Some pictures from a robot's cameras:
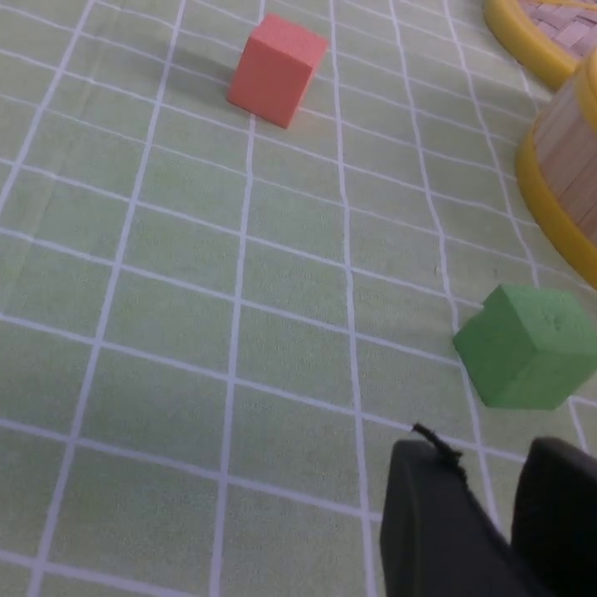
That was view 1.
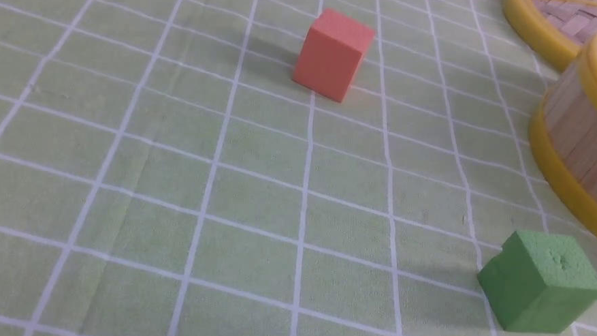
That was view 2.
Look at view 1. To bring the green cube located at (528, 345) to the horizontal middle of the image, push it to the left.
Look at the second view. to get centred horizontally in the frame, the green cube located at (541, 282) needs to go left.
